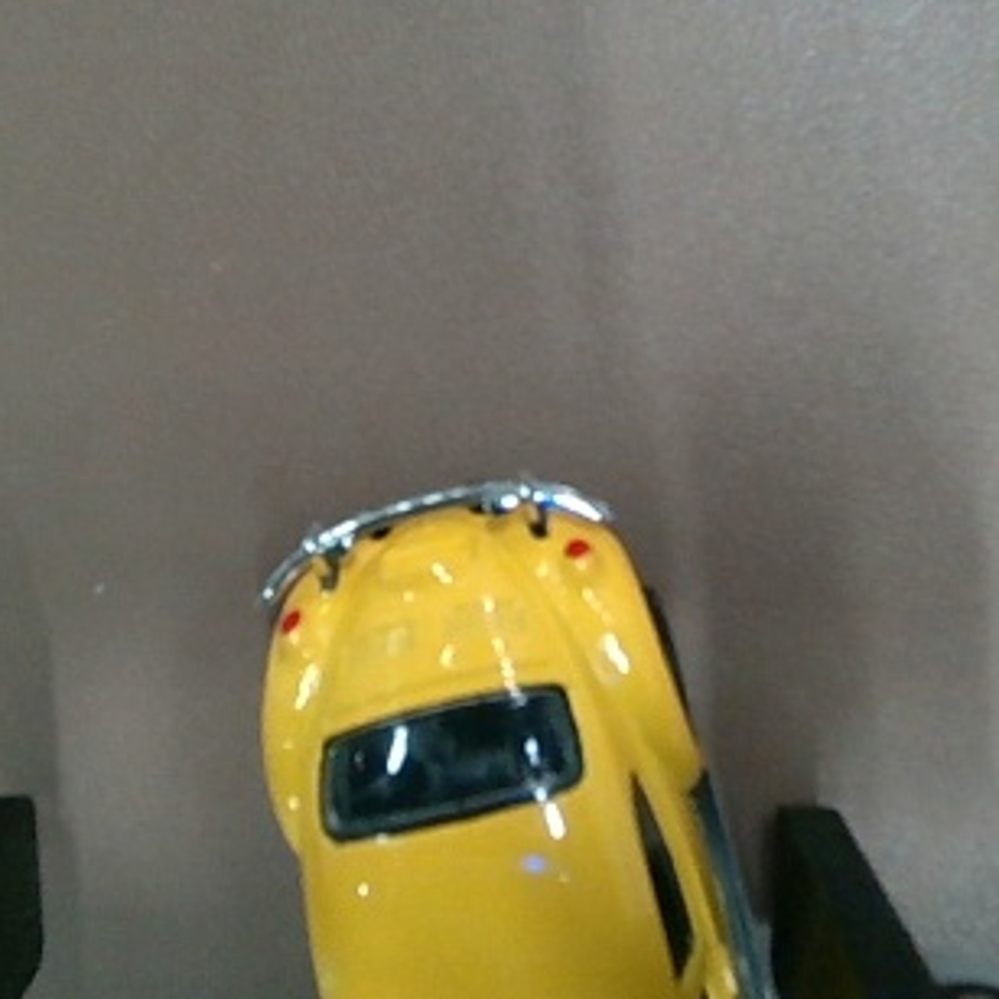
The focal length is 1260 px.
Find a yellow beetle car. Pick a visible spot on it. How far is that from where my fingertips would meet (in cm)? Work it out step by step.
Where the fingertips would meet: pixel (416, 834), depth ≈ 16.4 cm
Yellow beetle car: pixel (538, 958), depth ≈ 11.6 cm
Ahead = object depth - fingertip depth = 11.6 - 16.4 = -4.8 cm
Right of the fingertips ≈ 1.4 cm
Down from the fingertips ≈ -0.6 cm
Total distance = sqrt(ahead^2 + right^2 + down^2) = sqrt((-4.8)^2 + 1.4^2 + (-0.6)^2) = 5.0 cm
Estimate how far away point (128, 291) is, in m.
0.150
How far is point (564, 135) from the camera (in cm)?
14.3
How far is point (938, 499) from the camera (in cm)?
14.1
